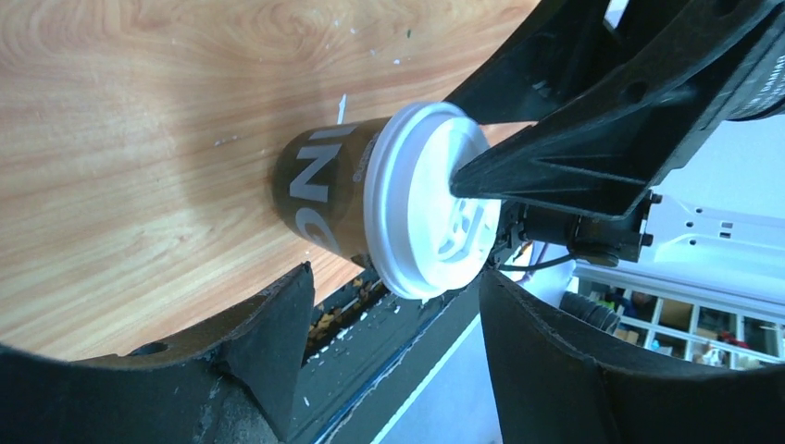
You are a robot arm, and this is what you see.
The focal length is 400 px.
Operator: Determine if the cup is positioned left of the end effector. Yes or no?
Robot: yes
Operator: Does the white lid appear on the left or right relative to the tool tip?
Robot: Right, I think.
